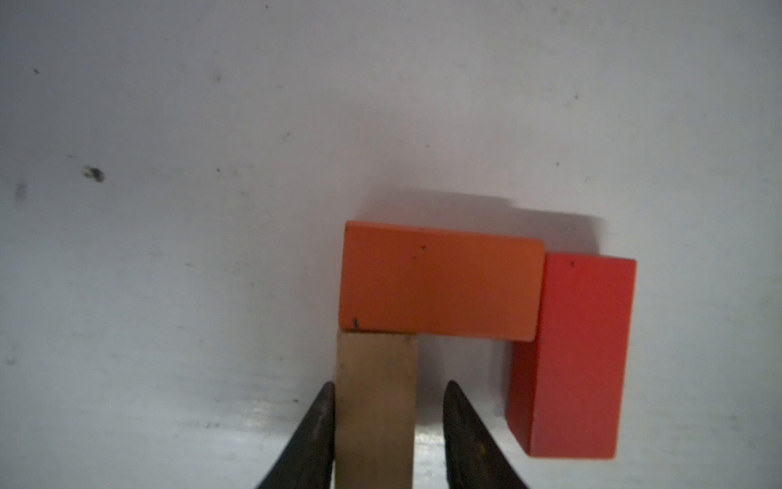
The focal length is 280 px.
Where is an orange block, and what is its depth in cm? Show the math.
Position in the image: (440, 281)
Opposite edges: (341, 275), (540, 293)
Size in pixels = sqrt((540 - 341)^2 + (293 - 275)^2) = 200 px
Physical size ≈ 5.7 cm
Distance = focal length * physical size / size in pixels = 280 * 5.7 / 200 = 8.0 cm
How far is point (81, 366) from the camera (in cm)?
8.9
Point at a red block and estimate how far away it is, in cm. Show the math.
Position in the image: (576, 359)
Opposite edges: (558, 457), (581, 254)
Size in pixels = sqrt((581 - 558)^2 + (457 - 254)^2) = 204 px
Physical size ≈ 5.8 cm
Distance = focal length * physical size / size in pixels = 280 * 5.8 / 204 = 8.0 cm
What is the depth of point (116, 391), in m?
0.090
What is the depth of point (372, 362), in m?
0.080
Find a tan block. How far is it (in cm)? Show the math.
Position in the image: (374, 406)
Opposite edges: (335, 408), (415, 410)
Size in pixels = sqrt((415 - 335)^2 + (410 - 408)^2) = 80 px
Physical size ≈ 2.4 cm
Distance = focal length * physical size / size in pixels = 280 * 2.4 / 80 = 8.4 cm
